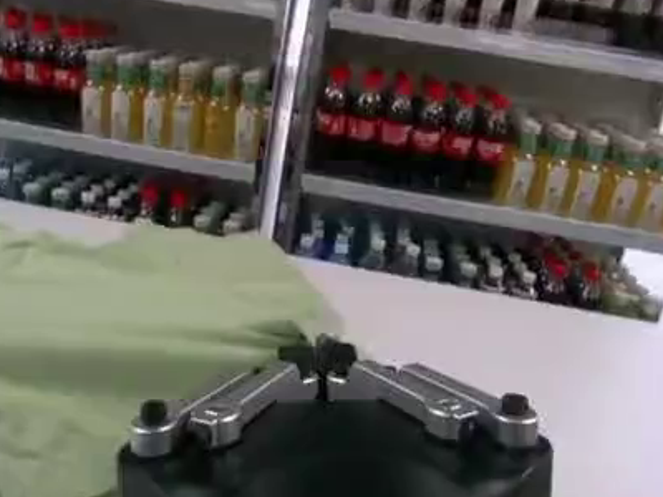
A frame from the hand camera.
Operator: What's the depth to the point at (174, 90)? Reply in plain English.
Robot: Relative to the camera, the point at (174, 90) sits at a depth of 124.0 centimetres.
Operator: What's the depth to the point at (90, 424)? Reply in plain English.
Robot: Relative to the camera, the point at (90, 424) sits at a depth of 27.7 centimetres.
Operator: What's the depth to the point at (511, 7)? Reply in plain English.
Robot: Relative to the camera, the point at (511, 7) sits at a depth of 117.0 centimetres.
